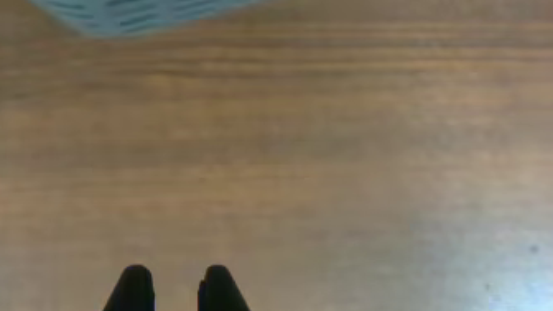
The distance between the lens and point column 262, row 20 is 37 cm.
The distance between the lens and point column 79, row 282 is 34 cm.
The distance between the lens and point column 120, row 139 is 35 cm.
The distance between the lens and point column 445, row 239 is 38 cm.
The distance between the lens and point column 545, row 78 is 40 cm.
